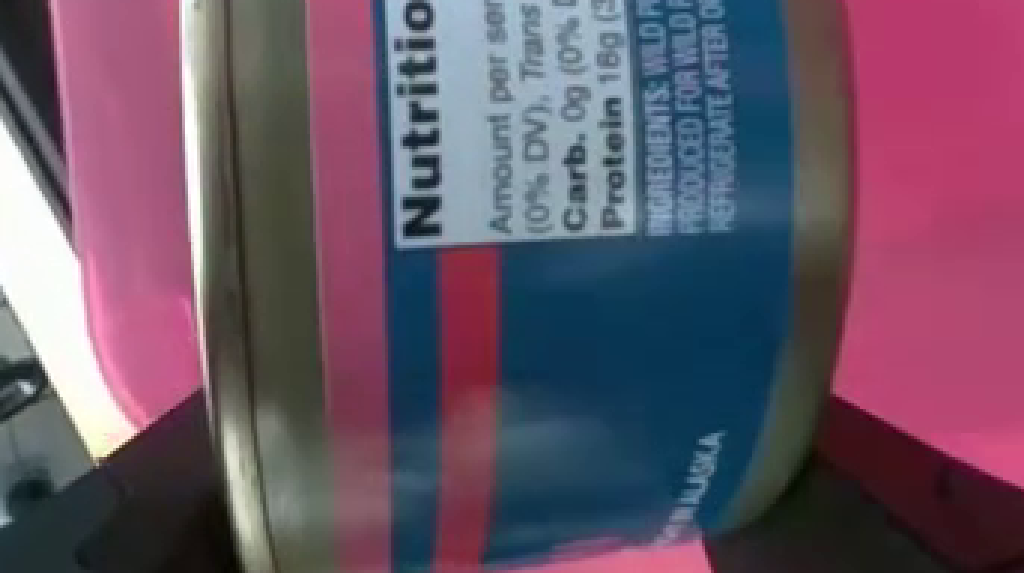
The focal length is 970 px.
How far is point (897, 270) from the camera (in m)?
0.140
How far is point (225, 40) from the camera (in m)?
0.062
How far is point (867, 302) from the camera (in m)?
0.145
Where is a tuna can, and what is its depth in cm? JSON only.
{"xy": [514, 13], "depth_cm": 6.5}
